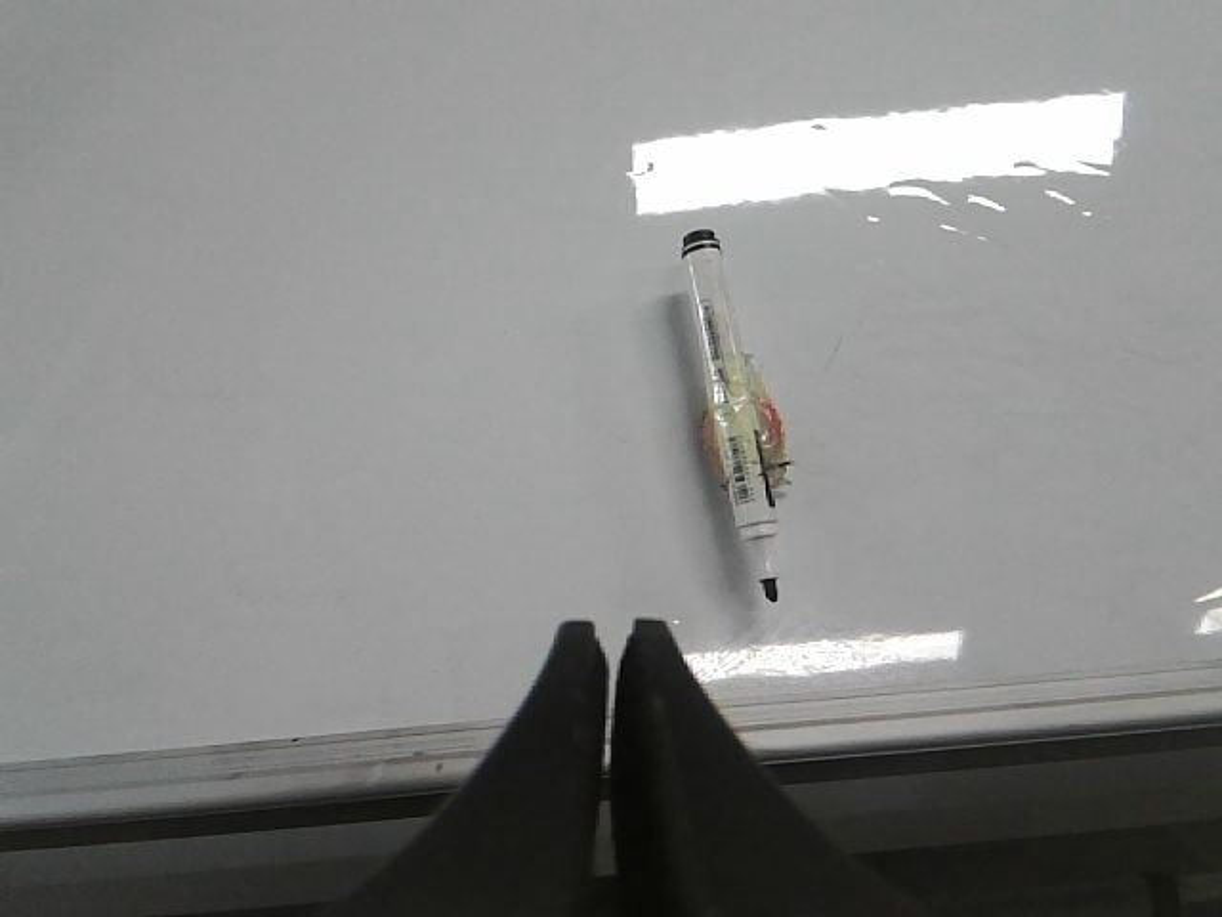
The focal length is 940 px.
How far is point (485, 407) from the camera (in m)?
0.357
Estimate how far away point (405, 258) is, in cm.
37.6
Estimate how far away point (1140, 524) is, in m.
0.351
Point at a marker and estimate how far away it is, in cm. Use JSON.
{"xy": [749, 434], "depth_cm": 33.0}
